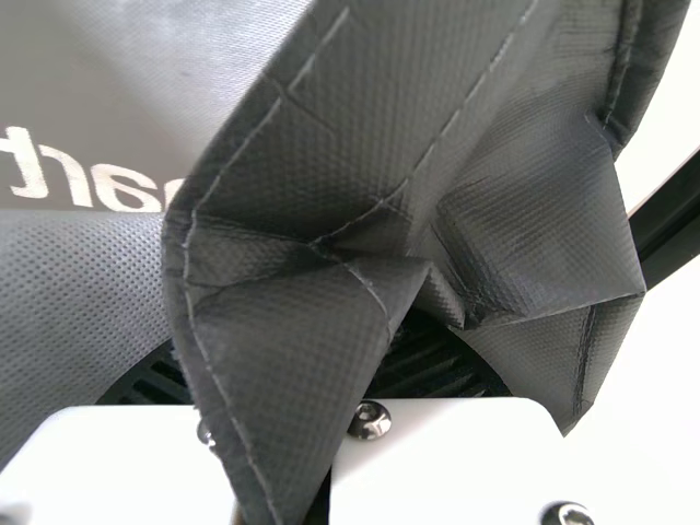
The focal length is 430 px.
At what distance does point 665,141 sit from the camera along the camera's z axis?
225 mm

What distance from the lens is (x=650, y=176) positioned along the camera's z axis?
0.238 metres

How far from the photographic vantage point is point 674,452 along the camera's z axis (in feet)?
1.039

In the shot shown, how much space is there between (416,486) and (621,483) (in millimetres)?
349

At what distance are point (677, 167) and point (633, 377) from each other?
0.166m

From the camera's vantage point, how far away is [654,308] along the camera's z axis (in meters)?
0.275

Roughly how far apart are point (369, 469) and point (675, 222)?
0.258 meters

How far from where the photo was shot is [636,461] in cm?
32.9

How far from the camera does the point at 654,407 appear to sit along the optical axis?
1.024 ft

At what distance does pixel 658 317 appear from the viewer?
27.5cm

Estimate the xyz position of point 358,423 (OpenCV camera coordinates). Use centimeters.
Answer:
(0.1, 2.5, 6.6)

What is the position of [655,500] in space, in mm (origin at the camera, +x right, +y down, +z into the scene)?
(225, 176, 315)

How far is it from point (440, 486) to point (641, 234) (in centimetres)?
26.0

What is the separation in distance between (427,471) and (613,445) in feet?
1.157

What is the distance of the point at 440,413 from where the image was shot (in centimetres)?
6.9

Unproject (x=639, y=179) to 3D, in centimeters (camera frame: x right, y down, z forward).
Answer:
(16.5, -4.7, 24.4)

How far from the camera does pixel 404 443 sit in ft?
0.212
